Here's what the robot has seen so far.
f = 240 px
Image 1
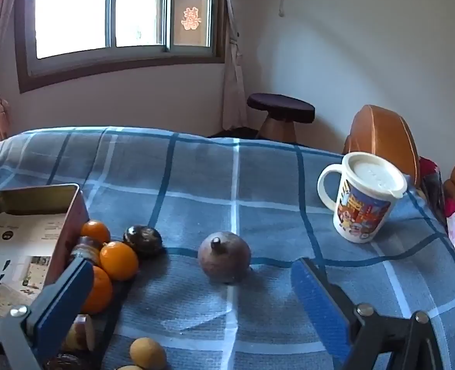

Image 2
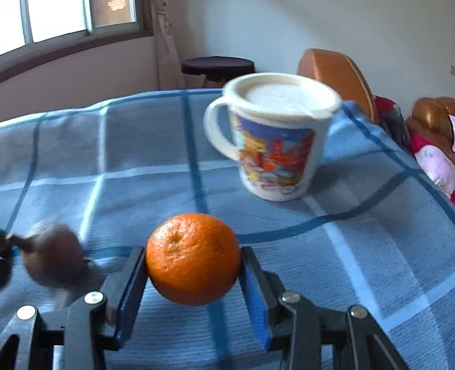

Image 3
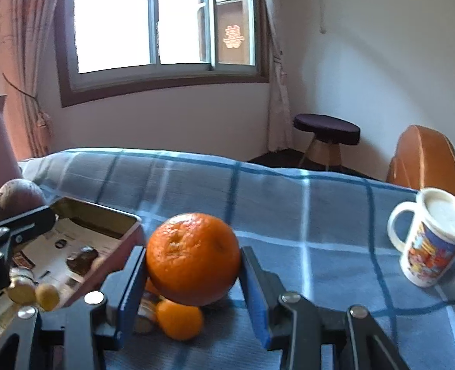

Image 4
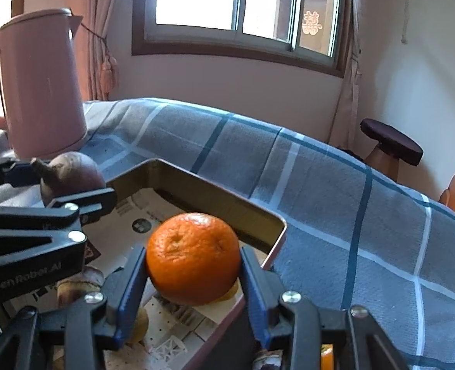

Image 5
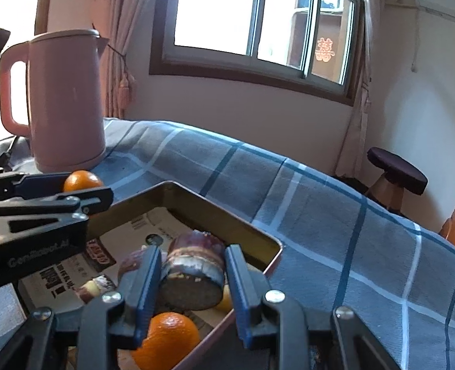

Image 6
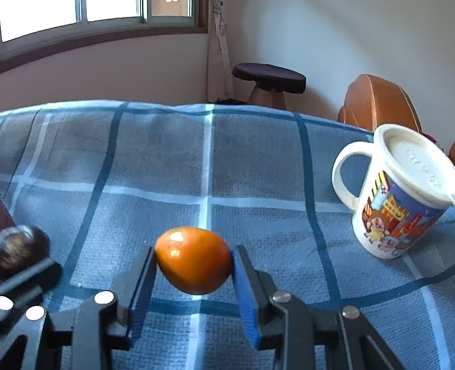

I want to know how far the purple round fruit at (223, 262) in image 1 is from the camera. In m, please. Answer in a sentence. It's about 0.20 m away.
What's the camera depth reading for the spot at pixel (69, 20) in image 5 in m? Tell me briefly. Somewhere near 0.64 m.
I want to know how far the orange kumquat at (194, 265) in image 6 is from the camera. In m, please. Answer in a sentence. It's 0.10 m away.
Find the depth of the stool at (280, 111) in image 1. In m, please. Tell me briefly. Estimated at 1.87 m.
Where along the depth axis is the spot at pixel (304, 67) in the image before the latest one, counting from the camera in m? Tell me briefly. Approximately 1.58 m.
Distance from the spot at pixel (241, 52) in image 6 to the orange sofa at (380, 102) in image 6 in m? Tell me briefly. Best guess: 1.71 m.
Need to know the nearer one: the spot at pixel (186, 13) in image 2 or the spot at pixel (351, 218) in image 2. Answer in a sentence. The spot at pixel (351, 218) in image 2 is closer.
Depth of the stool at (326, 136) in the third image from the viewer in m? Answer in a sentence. It's about 1.81 m away.
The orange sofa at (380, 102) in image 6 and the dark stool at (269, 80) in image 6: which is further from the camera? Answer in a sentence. The dark stool is further away.
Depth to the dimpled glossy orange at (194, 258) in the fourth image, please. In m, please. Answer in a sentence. It's 0.09 m away.
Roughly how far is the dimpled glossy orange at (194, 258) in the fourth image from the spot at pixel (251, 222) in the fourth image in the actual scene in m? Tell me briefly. About 0.11 m, straight-line.
